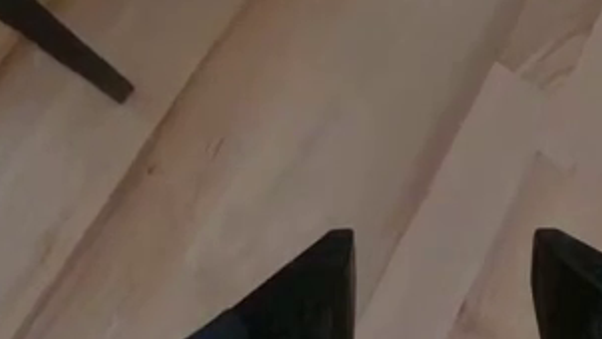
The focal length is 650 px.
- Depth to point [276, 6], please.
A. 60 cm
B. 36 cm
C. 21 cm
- B.
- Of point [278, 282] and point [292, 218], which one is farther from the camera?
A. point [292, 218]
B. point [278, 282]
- A.
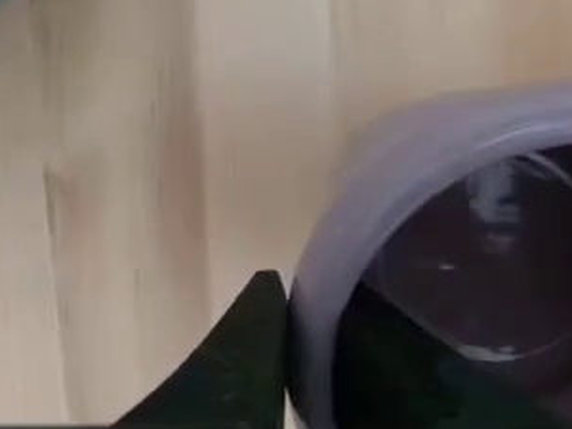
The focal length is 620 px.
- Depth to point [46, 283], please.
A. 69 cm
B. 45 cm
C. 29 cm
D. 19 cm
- D.
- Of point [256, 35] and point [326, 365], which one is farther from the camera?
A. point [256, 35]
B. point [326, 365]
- A.
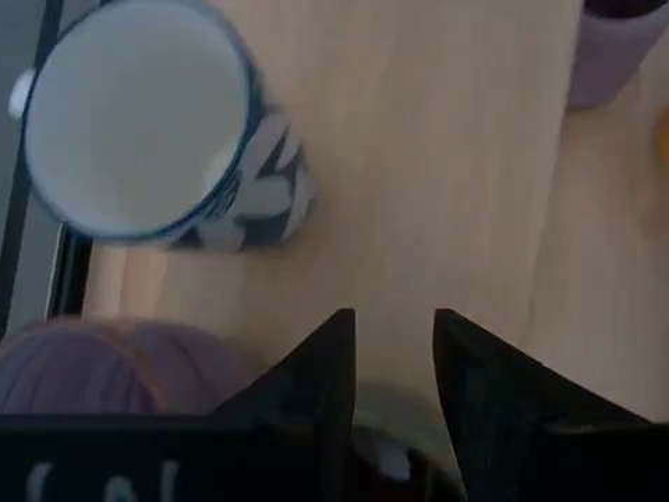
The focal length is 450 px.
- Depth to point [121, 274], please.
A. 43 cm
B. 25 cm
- A.
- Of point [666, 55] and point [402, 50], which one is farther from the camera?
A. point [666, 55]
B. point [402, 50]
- A.
